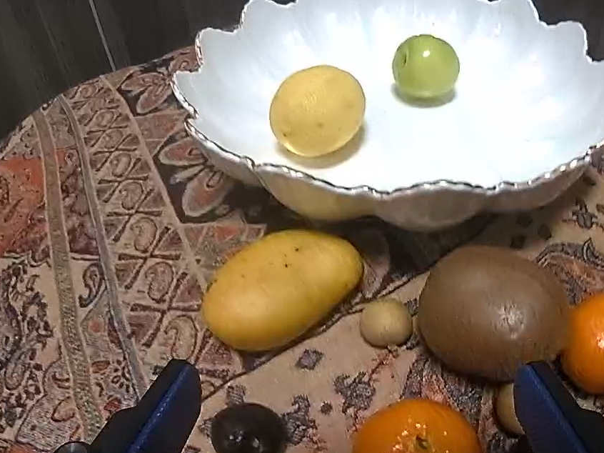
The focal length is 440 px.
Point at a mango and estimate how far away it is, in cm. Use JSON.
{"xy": [281, 291], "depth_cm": 18.3}
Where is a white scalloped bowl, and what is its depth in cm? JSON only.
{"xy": [576, 132], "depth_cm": 23.9}
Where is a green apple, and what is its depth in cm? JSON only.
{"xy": [424, 68], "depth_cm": 28.1}
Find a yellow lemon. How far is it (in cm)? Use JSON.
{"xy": [317, 111], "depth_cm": 24.1}
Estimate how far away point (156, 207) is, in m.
0.26
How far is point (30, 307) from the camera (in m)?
0.21
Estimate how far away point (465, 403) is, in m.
0.18
